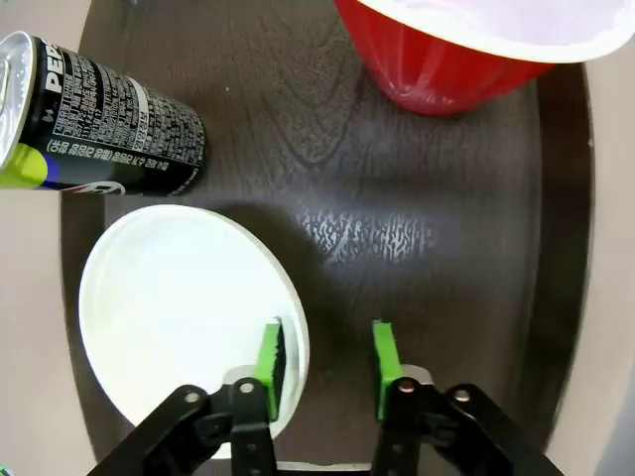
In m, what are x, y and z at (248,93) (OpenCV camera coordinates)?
(-0.038, -0.079, 0.174)

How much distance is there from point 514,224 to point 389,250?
6.4 centimetres

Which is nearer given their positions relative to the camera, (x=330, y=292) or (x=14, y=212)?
(x=330, y=292)

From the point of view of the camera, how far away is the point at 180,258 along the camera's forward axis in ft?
0.503

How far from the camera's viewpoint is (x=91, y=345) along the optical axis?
144mm

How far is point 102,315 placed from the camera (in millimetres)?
149

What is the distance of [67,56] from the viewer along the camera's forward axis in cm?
8.3

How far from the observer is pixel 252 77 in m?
0.173

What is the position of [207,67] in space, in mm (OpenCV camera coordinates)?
(-64, -99, 177)

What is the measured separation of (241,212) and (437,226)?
97 mm

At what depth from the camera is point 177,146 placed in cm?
15.0

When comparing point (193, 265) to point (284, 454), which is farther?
point (284, 454)

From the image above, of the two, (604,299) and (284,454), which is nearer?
(604,299)

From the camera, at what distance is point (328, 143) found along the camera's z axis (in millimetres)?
169

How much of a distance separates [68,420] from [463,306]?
12.62 inches

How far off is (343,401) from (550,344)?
112mm

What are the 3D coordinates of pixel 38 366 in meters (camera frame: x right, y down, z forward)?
(-0.247, 0.105, 0.231)

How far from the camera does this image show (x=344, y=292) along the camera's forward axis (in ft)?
0.573

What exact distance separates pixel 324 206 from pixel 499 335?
4.32 inches

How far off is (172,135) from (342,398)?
0.509ft

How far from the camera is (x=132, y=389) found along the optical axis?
0.151 m

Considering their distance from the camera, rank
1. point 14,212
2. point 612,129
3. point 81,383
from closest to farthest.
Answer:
point 612,129 < point 81,383 < point 14,212

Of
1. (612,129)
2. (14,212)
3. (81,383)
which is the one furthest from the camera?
(14,212)
